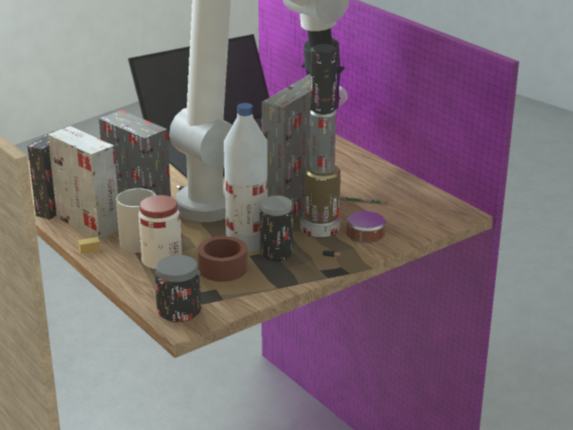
Does the surface at column 88, row 123 appear deeper in the image than the can at column 322, row 195? Write 1 for yes and 0 for no. 1
In this picture, how far from the camera is the bottle at column 245, row 177? 2.23 meters
For this image, is the camera closer to the surface at column 195, row 155 or not, when compared with the surface at column 118, row 335? Write 1 for yes and 0 for no. 1
Tell me if the surface at column 472, row 122 is nearer to the camera than 4 meters. Write 1 for yes and 0 for no. 1
